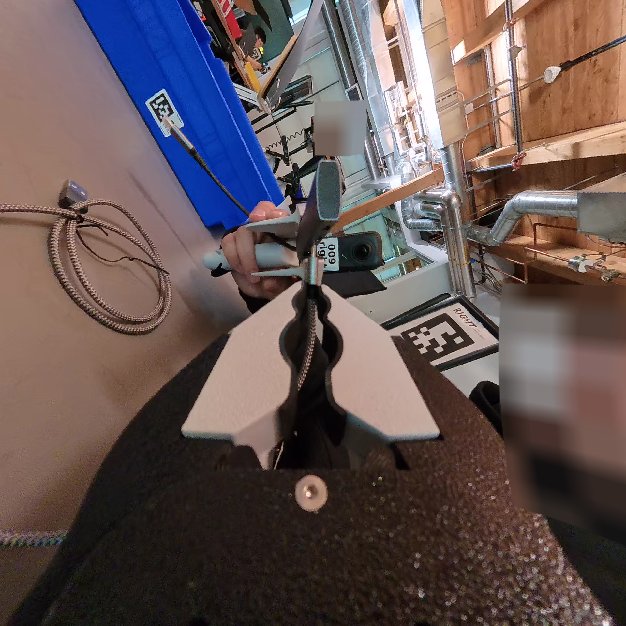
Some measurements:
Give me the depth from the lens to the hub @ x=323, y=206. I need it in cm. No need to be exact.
10 centimeters
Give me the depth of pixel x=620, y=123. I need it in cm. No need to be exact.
213 centimeters
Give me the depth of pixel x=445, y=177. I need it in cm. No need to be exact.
353 centimeters
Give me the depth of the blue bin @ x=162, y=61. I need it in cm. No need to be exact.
30 centimeters
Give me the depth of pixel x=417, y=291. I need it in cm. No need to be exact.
434 centimeters
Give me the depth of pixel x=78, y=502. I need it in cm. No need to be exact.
12 centimeters
